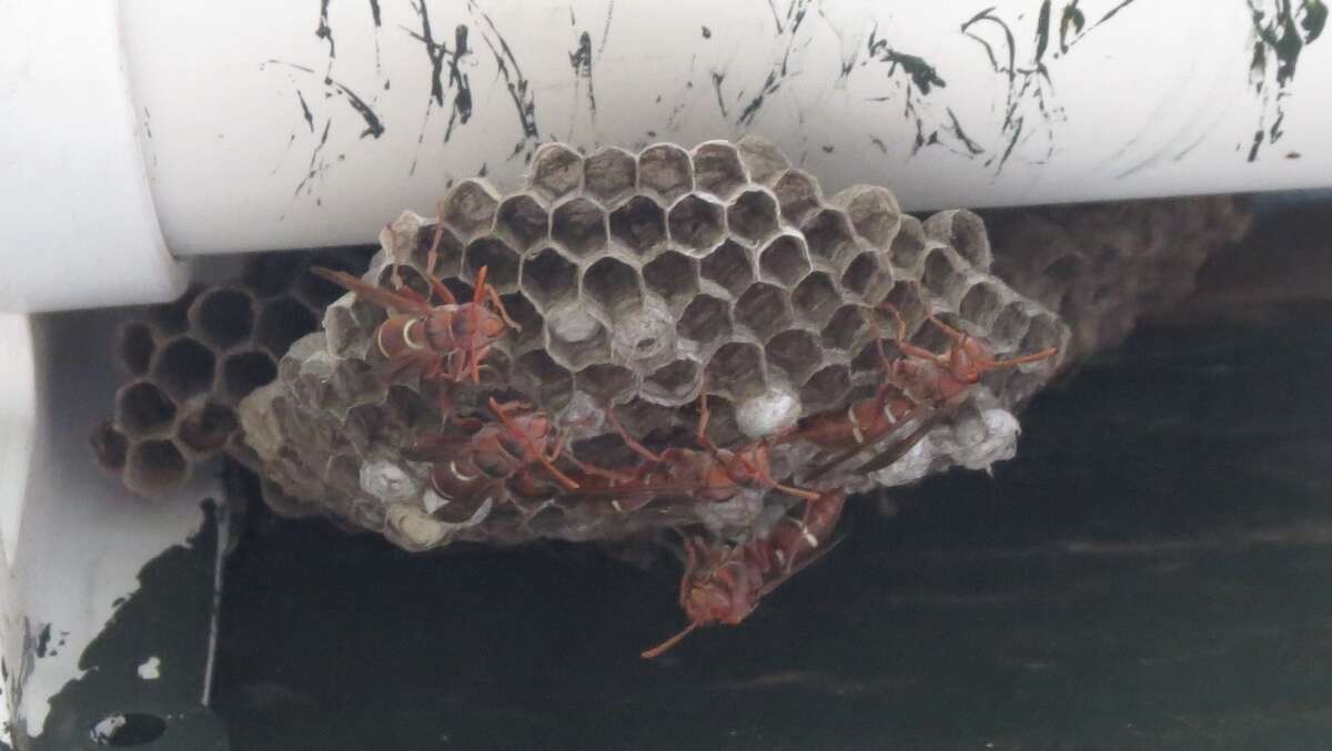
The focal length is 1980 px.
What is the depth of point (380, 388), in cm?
18.7
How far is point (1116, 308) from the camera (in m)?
0.230
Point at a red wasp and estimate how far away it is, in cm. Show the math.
Position in the image: (906, 393)
Endpoints: (807, 478), (1055, 347)
Apparent span = √((1055 − 807)² + (478 − 347)²) = 280 px
True span ≈ 2.7 cm
Depth = focal length × true span / apparent span = 1980 × 2.7 / 280 = 19.1 cm
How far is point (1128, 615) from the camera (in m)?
0.207
